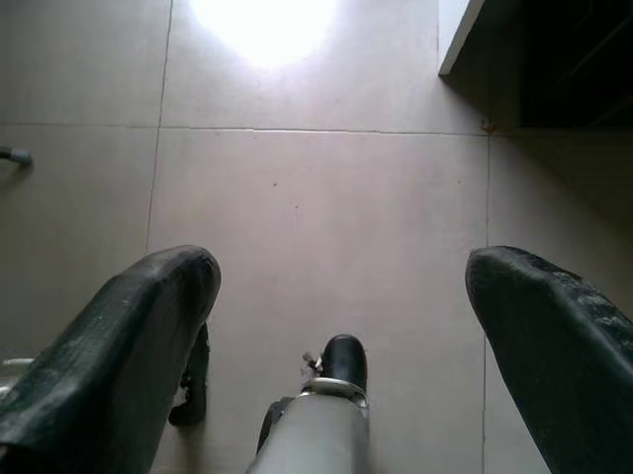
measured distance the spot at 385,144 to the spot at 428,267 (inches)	8
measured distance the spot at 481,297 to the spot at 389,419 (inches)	23
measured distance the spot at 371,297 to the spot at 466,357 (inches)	7
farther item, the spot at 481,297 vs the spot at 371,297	spot at 371,297
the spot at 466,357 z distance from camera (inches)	24
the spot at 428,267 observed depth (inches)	25
